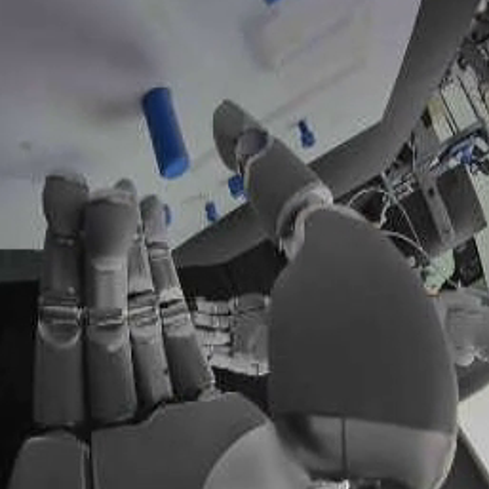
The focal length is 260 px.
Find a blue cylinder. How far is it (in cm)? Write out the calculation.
Location: (160, 115)
Edges: (154, 90), (176, 175)
Span in pixels = √((176 - 154)² + (175 - 90)²) = 88 px
Physical span ≈ 4.1 cm
Distance = focal length · physical span / span in pixels = 260 · 4.1 / 88 = 12.1 cm
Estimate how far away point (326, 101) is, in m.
0.211
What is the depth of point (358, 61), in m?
0.175
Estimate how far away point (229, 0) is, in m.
0.102
